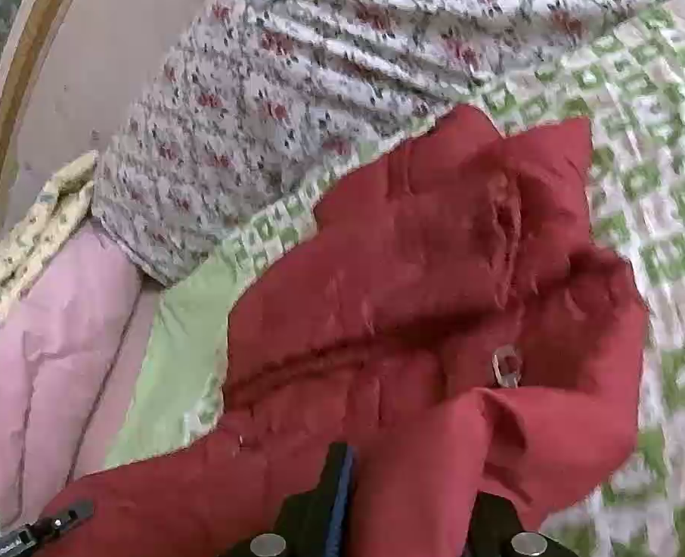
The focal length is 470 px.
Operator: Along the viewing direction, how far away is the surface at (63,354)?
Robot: 754 mm from the camera.
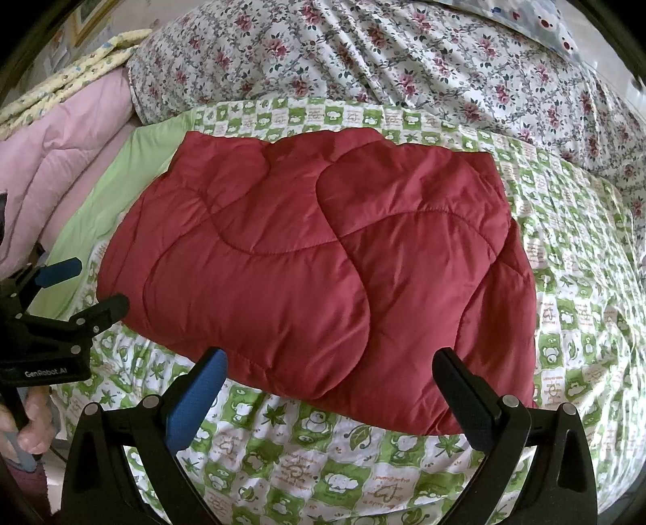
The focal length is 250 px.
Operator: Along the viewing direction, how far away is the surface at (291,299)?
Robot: 162 mm from the camera.
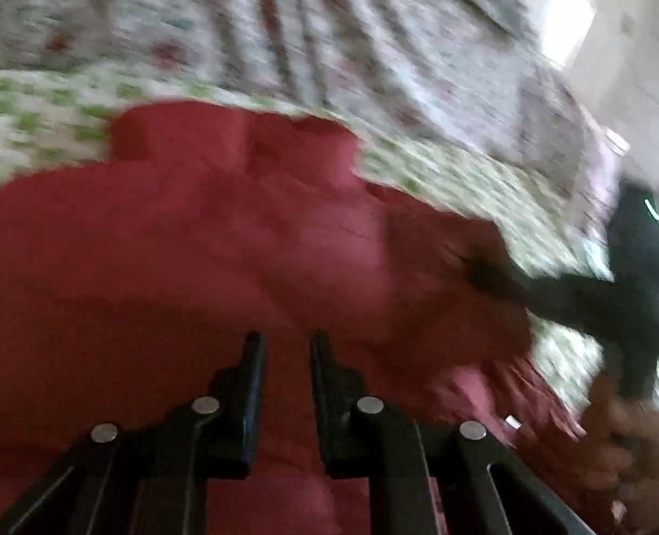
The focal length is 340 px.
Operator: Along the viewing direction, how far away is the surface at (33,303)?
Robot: 141 mm from the camera.
